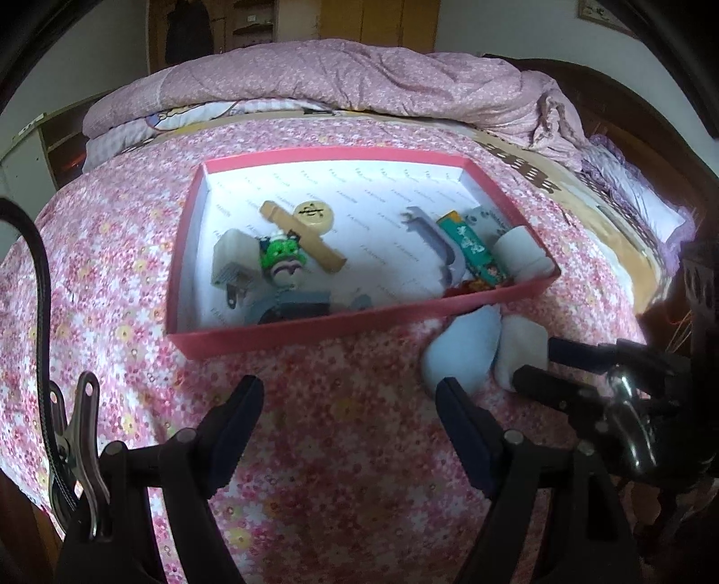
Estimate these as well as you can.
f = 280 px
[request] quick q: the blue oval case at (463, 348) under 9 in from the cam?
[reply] yes
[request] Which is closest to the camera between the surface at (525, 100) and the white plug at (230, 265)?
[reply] white plug at (230, 265)
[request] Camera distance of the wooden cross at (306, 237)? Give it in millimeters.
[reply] 180
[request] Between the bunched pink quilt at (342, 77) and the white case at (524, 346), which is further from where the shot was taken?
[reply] bunched pink quilt
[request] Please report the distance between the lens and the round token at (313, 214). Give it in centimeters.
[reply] 19.5
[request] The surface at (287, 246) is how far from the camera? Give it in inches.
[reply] 6.5
